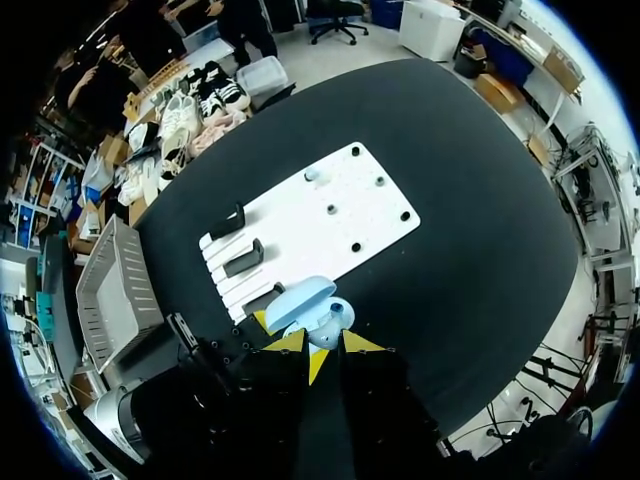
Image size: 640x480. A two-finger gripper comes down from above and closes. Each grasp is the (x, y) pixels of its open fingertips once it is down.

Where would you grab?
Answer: [[243, 249], [257, 275]]

